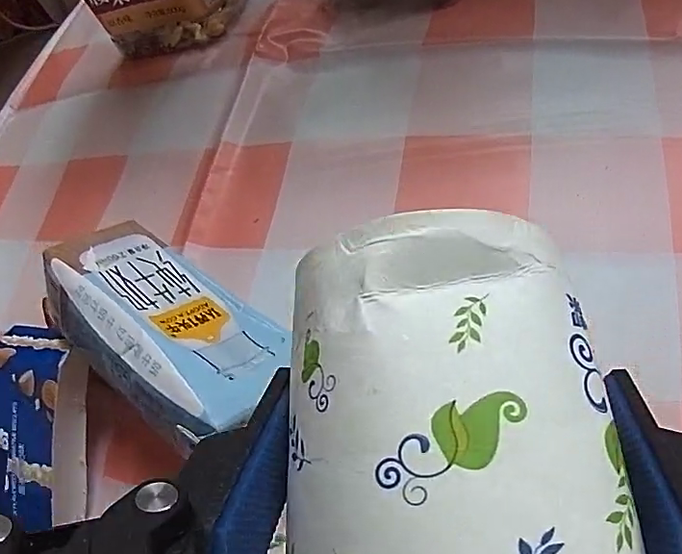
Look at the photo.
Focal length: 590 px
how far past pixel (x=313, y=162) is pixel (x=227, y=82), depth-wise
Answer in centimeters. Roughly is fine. 5
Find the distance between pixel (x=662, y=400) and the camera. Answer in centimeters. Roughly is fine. 17
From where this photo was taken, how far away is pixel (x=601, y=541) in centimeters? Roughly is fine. 7
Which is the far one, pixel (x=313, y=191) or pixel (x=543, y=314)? pixel (x=313, y=191)
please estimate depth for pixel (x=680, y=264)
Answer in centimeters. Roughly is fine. 19
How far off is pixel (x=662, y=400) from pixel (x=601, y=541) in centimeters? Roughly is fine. 12
